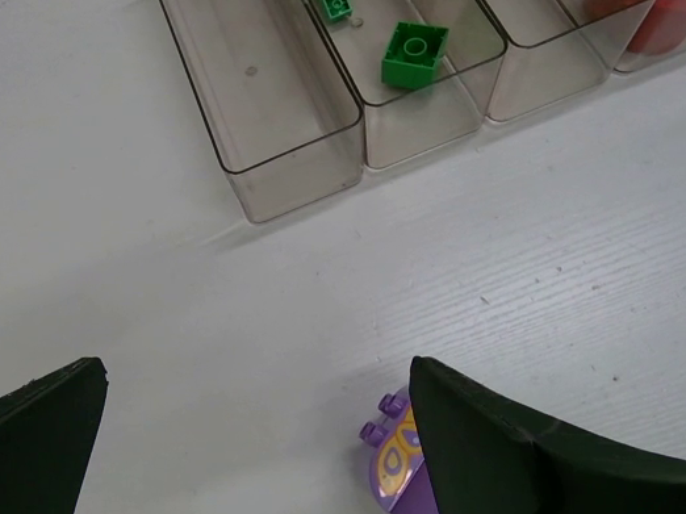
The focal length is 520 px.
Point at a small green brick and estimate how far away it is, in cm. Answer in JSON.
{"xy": [414, 55], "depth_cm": 30.2}
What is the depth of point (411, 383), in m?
0.151
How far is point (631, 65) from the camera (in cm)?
30.0
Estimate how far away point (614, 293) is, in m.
0.267
